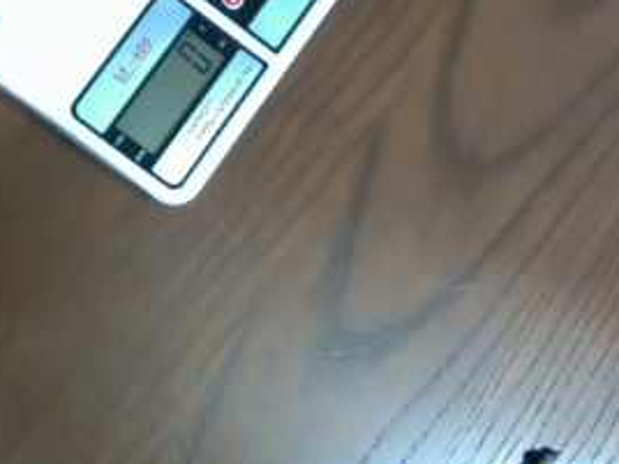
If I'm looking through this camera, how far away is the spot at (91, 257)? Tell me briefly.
In this image, the depth of the spot at (91, 257) is roughly 307 mm.

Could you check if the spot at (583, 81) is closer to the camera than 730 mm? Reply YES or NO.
YES

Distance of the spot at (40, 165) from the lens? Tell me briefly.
The spot at (40, 165) is at a depth of 307 mm.

